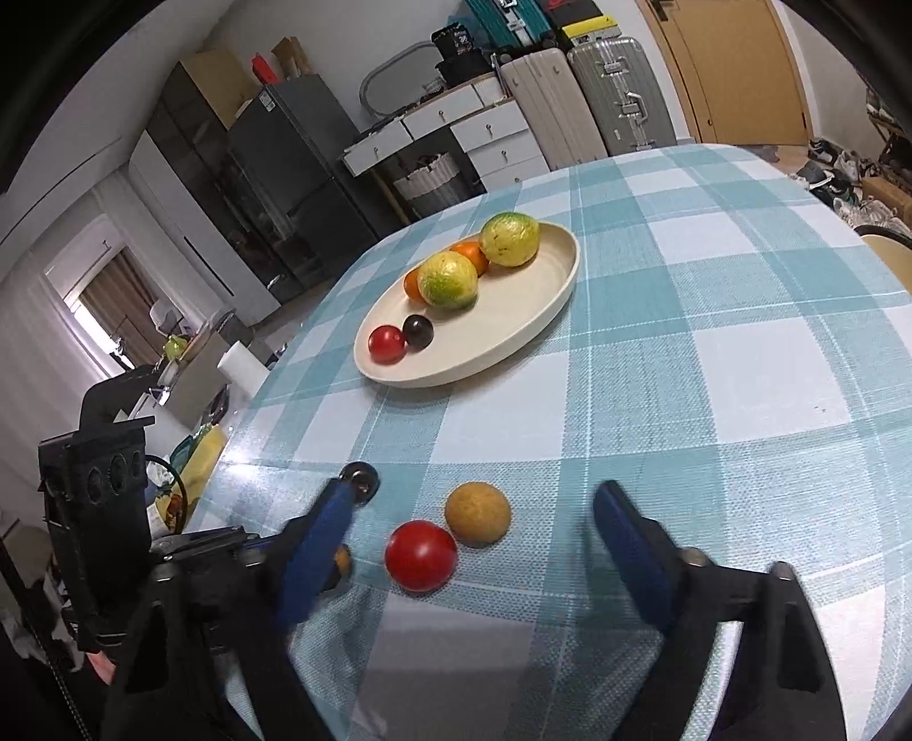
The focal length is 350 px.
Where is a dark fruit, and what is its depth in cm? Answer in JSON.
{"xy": [416, 328], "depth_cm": 26.4}
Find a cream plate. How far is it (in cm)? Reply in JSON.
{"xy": [517, 302], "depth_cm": 25.6}
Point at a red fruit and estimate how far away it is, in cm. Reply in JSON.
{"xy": [419, 557], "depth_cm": 13.1}
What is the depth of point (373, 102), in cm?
154.3
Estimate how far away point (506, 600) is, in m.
0.128
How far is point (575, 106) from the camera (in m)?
1.104
